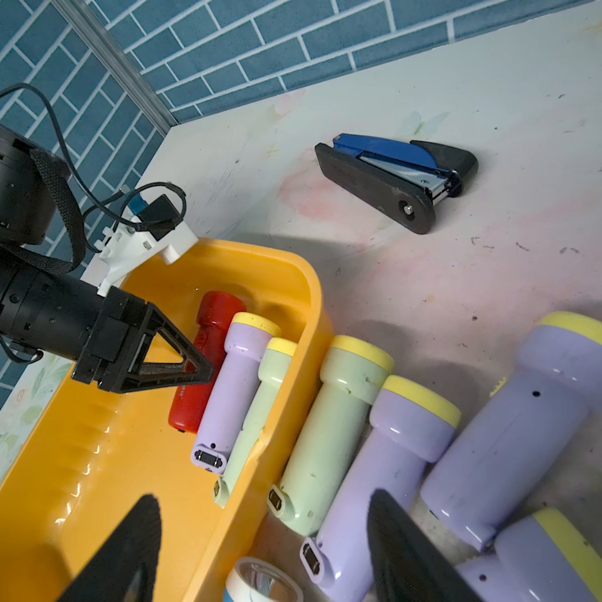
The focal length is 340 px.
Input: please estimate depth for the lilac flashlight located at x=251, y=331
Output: 11.0 inches.
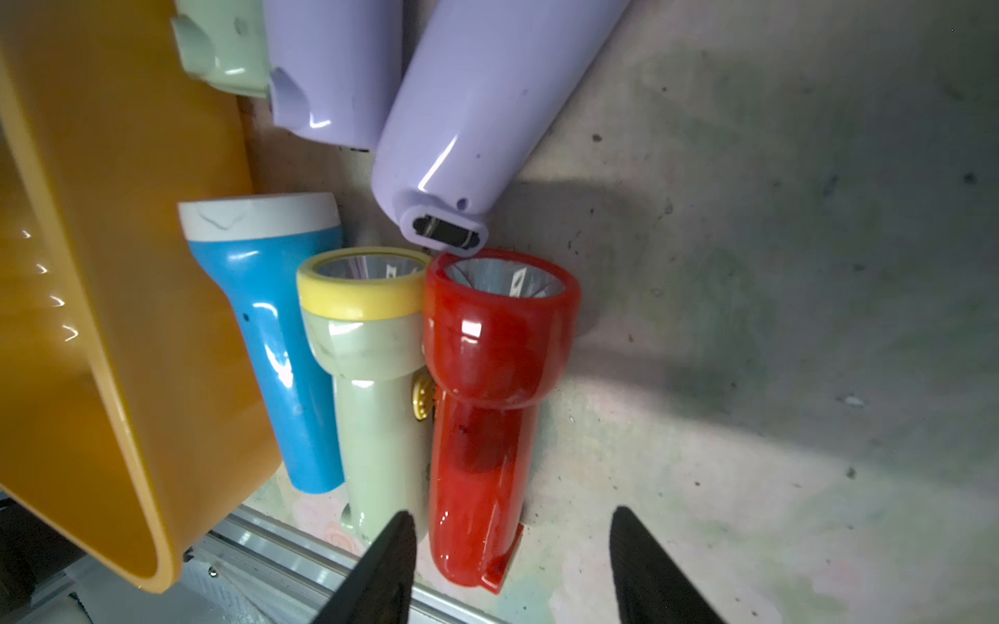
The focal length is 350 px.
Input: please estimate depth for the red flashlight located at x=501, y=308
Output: 3.4 inches.
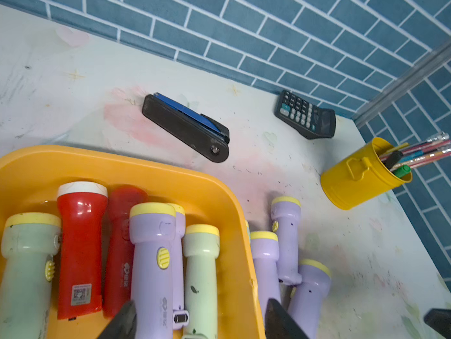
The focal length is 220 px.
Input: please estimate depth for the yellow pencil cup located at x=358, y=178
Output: 15.5 inches.
